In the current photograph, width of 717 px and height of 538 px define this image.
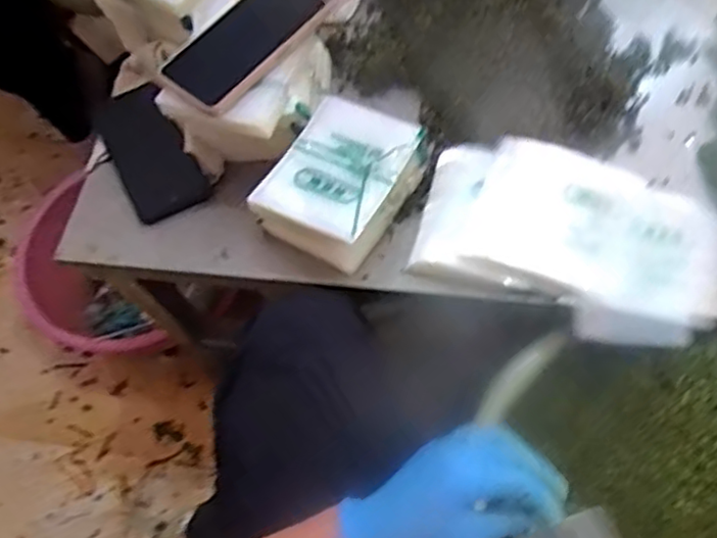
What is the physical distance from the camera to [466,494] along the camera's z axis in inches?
15.91

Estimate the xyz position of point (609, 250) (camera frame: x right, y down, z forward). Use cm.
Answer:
(24.3, -1.8, 61.0)

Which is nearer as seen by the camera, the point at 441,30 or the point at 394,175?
the point at 394,175

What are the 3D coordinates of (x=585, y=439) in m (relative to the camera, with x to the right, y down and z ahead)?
(0.213, 0.159, 0.574)

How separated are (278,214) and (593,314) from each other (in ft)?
1.010

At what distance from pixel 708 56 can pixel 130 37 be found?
662 millimetres

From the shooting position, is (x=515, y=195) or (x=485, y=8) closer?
(x=515, y=195)

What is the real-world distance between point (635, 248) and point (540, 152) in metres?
0.137

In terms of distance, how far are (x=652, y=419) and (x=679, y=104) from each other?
356 mm

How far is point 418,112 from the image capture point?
29.54 inches

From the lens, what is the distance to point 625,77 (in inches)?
28.35

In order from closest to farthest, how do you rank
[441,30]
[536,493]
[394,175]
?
1. [536,493]
2. [394,175]
3. [441,30]

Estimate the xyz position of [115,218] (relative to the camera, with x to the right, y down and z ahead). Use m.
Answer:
(-0.261, -0.050, 0.784)

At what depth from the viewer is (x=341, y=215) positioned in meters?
0.623

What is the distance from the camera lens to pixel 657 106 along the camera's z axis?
0.700 metres

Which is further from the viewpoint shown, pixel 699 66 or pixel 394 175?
pixel 699 66

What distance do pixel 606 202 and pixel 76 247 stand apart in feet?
1.838

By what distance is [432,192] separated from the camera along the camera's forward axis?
2.260ft

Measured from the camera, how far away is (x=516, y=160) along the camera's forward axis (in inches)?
25.94

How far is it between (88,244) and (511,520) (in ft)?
1.858

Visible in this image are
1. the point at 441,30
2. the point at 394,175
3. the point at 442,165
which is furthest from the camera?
the point at 441,30

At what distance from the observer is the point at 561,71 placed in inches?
26.61

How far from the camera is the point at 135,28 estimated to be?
0.826 m
